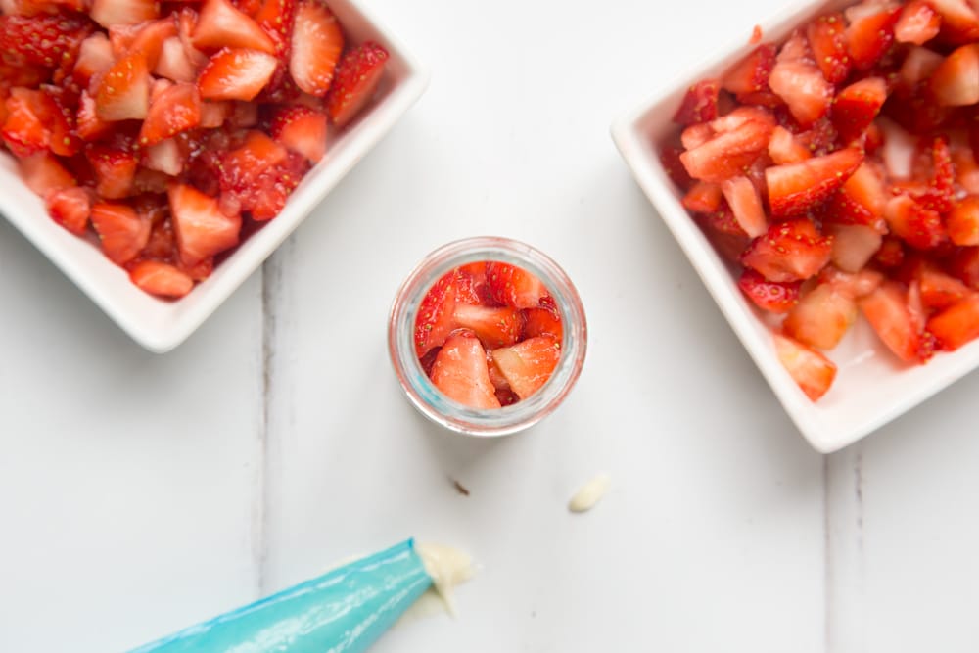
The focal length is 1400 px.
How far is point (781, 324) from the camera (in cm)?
45.0
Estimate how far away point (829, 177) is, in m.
0.423
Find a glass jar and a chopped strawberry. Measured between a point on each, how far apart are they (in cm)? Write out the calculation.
Glass jar: at (425, 385), depth ≈ 39.7 cm
Chopped strawberry: at (730, 146), depth ≈ 42.4 cm
Offset in the image plane ≈ 11.6 cm
Depth offset = 42.4 − 39.7 = 2.7 cm
Straight-line distance = √(offset in the image plane² + depth offset²) = √(11.6² + 2.7²) = 11.9 cm
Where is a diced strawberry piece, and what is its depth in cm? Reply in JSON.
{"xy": [801, 82], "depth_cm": 42.6}
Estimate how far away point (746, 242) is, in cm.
44.0
